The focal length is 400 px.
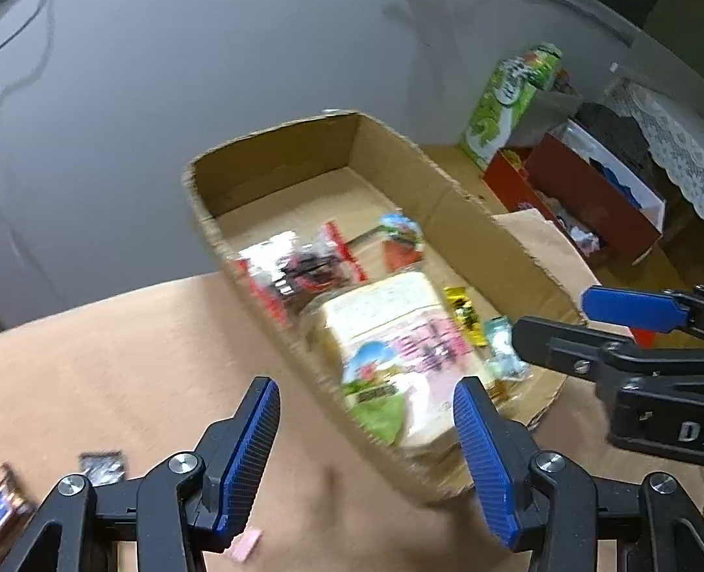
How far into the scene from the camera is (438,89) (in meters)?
0.710

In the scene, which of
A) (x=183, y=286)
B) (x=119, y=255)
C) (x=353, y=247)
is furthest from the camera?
(x=119, y=255)

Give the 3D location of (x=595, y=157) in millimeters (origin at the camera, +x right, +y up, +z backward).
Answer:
(532, 283, -726)

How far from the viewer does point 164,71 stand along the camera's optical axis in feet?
1.507

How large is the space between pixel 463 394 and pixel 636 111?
120.8 cm

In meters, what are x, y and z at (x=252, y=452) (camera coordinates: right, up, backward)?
(-0.025, -0.041, -0.089)

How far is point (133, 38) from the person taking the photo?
39.6cm

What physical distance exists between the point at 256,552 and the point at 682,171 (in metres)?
1.223

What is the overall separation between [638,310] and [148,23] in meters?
0.586

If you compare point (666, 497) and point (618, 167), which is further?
point (618, 167)

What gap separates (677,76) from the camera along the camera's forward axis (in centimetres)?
85.4

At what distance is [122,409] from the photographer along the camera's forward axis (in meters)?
0.205

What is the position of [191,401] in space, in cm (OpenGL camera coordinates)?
(-9.7, -6.9, -21.9)

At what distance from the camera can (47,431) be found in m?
0.181

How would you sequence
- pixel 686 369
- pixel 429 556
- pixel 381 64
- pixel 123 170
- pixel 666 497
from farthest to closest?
pixel 381 64
pixel 123 170
pixel 429 556
pixel 686 369
pixel 666 497

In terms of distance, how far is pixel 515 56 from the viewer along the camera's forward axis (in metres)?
0.691

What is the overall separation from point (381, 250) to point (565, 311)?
147 millimetres

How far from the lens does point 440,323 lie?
0.239 m

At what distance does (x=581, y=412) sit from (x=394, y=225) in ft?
0.697

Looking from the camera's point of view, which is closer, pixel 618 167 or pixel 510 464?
pixel 510 464

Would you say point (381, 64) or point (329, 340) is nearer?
point (329, 340)

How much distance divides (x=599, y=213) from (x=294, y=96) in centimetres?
60.8

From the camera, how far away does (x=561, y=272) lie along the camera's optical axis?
1.151ft
